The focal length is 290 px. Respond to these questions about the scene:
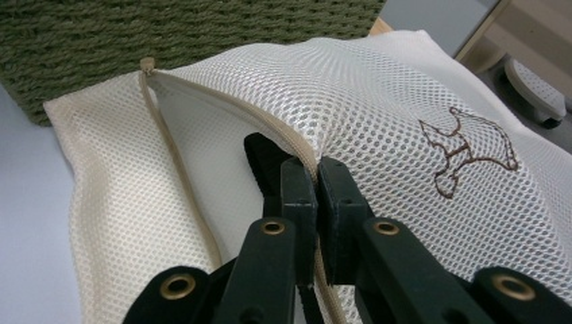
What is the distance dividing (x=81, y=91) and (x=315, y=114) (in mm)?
213

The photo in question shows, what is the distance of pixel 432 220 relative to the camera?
0.129m

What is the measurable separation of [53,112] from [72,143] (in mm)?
28

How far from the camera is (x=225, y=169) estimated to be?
23.7cm

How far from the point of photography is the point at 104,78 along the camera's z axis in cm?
22.9

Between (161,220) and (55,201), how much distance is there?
0.073 m

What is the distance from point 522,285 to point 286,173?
0.060 meters

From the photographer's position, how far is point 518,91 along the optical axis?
4.859 feet

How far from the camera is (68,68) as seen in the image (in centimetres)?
20.8

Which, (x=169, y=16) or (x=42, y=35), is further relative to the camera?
(x=169, y=16)

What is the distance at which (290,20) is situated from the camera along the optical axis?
0.291 metres

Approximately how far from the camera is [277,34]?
295 millimetres

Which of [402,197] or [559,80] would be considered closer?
[402,197]

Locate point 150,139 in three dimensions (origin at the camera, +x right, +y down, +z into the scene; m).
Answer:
(-0.108, -0.018, 0.235)

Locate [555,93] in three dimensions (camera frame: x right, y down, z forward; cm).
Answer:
(133.1, -33.5, 143.8)

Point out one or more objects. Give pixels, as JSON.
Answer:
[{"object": "zipper tape", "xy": [203, 95]}, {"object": "bag", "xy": [375, 120]}]

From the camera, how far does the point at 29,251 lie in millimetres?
183

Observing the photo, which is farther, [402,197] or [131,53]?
[131,53]
